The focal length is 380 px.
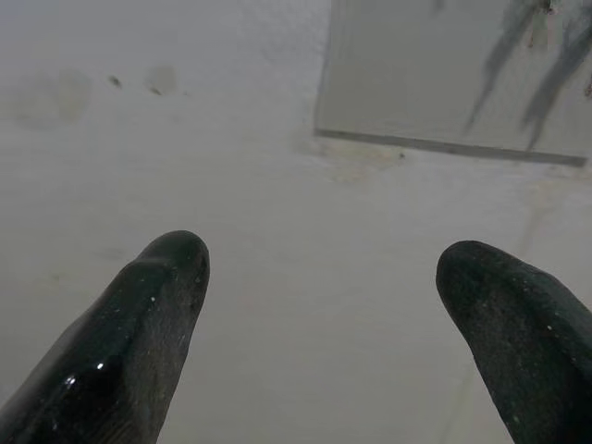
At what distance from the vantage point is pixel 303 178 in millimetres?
352

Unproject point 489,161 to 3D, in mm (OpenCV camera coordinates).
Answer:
(180, -55, 353)

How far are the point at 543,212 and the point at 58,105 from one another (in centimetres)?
46.5

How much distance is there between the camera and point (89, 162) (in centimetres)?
33.5

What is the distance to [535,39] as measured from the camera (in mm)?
301

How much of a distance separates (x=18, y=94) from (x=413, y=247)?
384mm

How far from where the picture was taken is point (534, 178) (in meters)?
0.365

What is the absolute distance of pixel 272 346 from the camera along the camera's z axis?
1.480ft

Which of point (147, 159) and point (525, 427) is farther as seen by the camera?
point (147, 159)

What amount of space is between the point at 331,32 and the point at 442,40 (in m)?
0.089

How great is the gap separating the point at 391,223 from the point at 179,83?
235mm

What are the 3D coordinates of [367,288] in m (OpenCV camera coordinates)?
(0.077, 0.076, 0.418)

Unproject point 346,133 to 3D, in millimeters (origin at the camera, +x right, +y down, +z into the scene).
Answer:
(42, -76, 333)

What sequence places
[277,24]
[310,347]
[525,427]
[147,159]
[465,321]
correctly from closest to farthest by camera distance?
[525,427] < [465,321] < [277,24] < [147,159] < [310,347]

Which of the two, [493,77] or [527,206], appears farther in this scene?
[527,206]

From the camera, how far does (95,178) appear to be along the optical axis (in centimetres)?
34.2

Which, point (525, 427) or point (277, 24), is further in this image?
point (277, 24)

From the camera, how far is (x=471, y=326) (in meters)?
0.089

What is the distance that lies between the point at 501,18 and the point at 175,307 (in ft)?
1.094

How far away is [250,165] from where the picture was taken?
343 mm

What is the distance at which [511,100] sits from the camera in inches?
12.76

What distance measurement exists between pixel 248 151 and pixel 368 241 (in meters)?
0.154

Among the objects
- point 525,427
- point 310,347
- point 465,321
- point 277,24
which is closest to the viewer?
point 525,427
